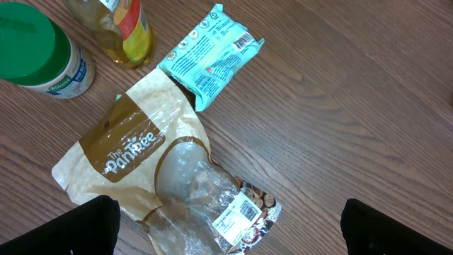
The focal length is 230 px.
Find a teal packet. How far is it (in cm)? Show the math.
Position in the image: (203, 62)
Endpoints: (188, 35), (231, 76)
Size in the image = √((231 - 188)² + (76 - 35)²) = 59 px
True size ≈ 7.1 cm
Distance = focal length × true size / size in the image = 230 × 7.1 / 59 = 27.7 cm
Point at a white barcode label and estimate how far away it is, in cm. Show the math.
Position in the image: (239, 216)
Endpoints: (222, 236), (252, 202)
Size in the image = √((252 - 222)² + (236 - 202)²) = 45 px
True size ≈ 4.9 cm
Distance = focal length × true size / size in the image = 230 × 4.9 / 45 = 25.0 cm
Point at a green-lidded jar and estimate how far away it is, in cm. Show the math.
Position in the image: (46, 64)
Endpoints: (30, 88), (53, 22)
Size in the image = √((53 - 30)² + (88 - 22)²) = 70 px
True size ≈ 6.4 cm
Distance = focal length × true size / size in the image = 230 × 6.4 / 70 = 21.0 cm
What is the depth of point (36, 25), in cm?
19.1
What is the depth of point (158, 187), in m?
0.244
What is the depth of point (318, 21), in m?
0.326
